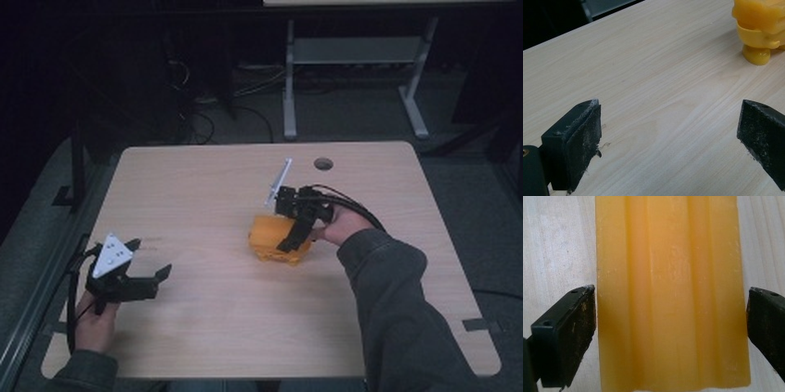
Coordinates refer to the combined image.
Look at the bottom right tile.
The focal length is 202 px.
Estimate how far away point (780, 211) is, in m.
0.19
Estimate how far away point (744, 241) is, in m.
0.19
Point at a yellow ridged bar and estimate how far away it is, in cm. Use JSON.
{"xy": [672, 264], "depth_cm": 8.0}
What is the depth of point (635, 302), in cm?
8.1
